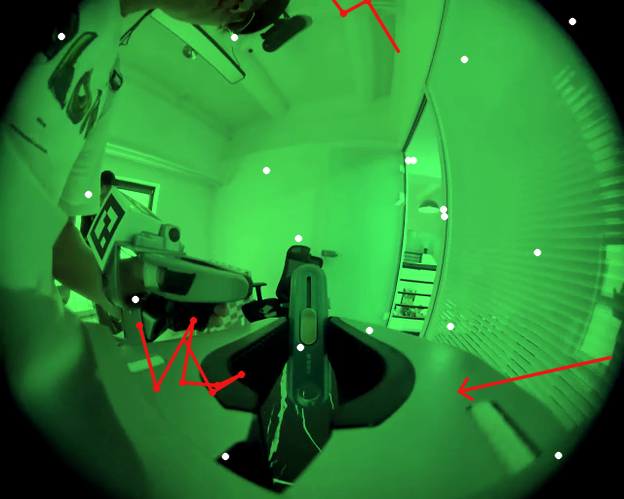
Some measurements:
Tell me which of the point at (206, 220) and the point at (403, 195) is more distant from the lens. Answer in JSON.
{"result": "point at (206, 220)"}
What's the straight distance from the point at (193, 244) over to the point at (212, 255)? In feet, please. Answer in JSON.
{"result_ft": 1.3}
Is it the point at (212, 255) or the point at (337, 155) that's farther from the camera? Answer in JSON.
{"result": "point at (212, 255)"}
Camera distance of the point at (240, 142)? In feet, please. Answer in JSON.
{"result_ft": 7.2}
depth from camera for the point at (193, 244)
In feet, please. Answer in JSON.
{"result_ft": 7.1}
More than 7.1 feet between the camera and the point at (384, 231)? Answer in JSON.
{"result": false}
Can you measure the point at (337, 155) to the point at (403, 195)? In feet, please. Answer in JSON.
{"result_ft": 3.1}
